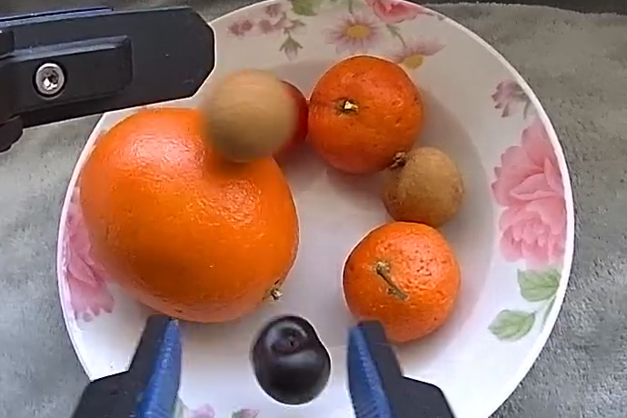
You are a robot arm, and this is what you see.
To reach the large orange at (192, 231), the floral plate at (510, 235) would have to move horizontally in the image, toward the left.
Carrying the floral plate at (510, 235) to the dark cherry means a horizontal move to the left in the frame.
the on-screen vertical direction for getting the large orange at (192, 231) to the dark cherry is down
